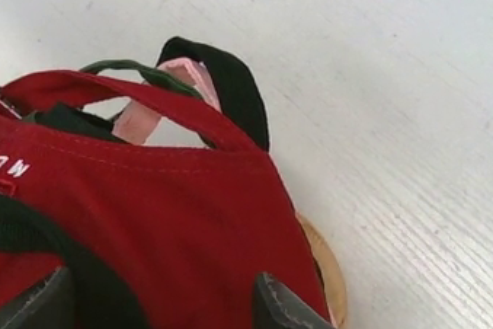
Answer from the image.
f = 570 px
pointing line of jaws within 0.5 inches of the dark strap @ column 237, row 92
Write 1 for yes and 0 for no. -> 0
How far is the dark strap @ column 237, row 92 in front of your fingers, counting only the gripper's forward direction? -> Projected onto the approach axis, the distance from the fingertips to the dark strap @ column 237, row 92 comes to 3.3 inches.
